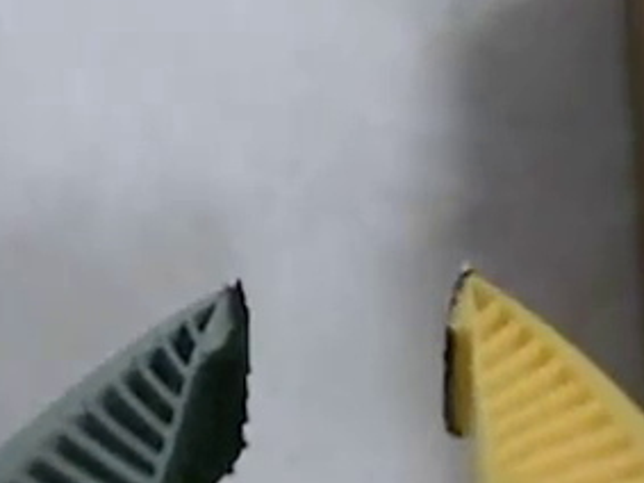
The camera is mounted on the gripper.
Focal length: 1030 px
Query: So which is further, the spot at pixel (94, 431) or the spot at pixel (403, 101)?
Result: It's the spot at pixel (403, 101).
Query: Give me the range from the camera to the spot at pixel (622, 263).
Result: Around 20.2 cm.
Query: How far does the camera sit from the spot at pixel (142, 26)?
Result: The depth is 21.4 cm.
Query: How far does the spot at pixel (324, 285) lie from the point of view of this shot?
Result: Around 20.0 cm.
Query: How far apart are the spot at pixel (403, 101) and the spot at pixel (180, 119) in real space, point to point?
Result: About 4.6 cm apart.
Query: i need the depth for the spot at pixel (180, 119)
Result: Its depth is about 20.8 cm.
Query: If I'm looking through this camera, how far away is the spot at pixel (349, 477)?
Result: 19.1 cm or so.
